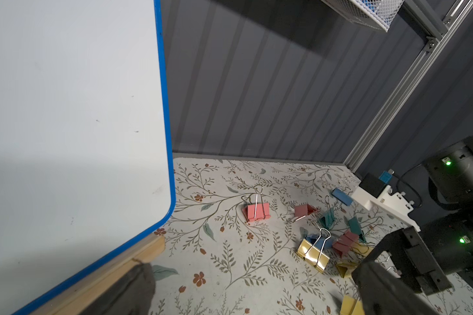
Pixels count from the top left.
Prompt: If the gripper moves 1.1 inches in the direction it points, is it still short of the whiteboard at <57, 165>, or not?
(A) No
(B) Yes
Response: B

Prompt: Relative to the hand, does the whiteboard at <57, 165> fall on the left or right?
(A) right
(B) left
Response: B

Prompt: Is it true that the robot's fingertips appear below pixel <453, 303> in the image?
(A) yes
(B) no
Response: B

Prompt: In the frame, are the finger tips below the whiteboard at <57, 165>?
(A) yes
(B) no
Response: A

